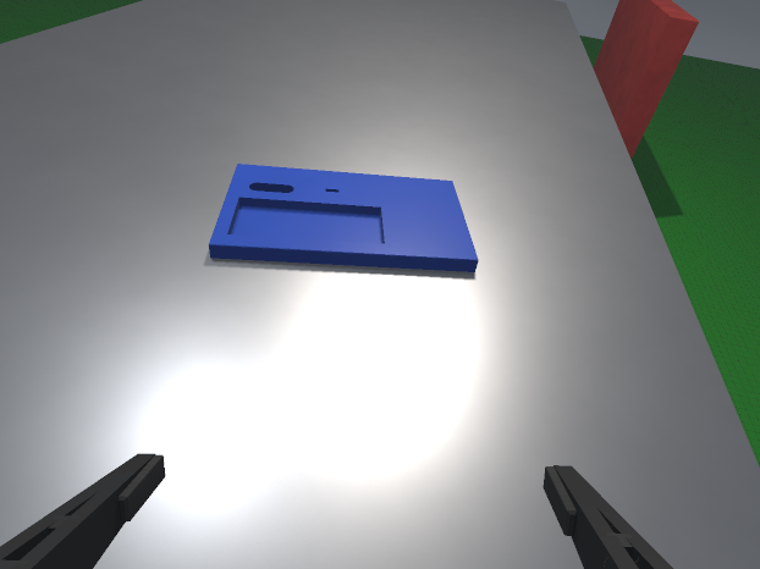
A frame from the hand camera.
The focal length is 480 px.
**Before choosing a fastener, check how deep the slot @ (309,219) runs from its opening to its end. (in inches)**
0.3 inches

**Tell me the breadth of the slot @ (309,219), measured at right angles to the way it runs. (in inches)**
2.1 inches

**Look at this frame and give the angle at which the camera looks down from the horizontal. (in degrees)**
41°

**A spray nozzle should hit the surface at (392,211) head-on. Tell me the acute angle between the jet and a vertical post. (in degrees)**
0°

